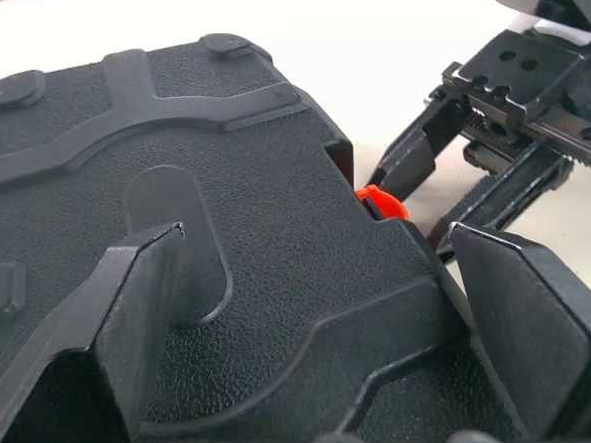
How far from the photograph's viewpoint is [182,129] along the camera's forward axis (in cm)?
15.7

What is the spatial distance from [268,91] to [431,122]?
0.075 metres

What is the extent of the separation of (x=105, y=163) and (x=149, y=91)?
4.3 centimetres

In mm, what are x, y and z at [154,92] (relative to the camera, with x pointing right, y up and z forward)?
(-61, 56, 168)

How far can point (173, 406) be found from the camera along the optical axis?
0.291ft

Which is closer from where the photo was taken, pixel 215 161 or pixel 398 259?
pixel 398 259

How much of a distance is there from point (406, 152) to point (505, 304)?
11.1 cm

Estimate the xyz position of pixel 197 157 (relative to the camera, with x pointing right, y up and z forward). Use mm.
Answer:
(-36, 24, 146)

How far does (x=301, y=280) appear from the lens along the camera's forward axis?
4.44 inches

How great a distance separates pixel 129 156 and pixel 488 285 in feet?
0.412

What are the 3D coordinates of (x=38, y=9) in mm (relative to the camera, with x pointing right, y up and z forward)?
(-244, 203, 366)

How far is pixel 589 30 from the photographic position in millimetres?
138

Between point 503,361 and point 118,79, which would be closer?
point 503,361

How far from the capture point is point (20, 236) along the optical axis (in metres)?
0.122

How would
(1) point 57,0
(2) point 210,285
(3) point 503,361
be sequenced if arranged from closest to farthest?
1. (3) point 503,361
2. (2) point 210,285
3. (1) point 57,0

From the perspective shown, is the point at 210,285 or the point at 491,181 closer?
the point at 210,285

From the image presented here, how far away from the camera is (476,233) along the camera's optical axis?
9.1 centimetres

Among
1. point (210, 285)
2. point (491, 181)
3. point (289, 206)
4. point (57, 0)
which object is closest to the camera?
point (210, 285)

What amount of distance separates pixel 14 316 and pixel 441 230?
5.67 inches

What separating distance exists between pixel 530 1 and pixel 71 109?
0.602ft

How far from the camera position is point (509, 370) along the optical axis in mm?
80

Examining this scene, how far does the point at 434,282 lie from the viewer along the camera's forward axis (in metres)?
0.110

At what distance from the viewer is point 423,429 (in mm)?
87
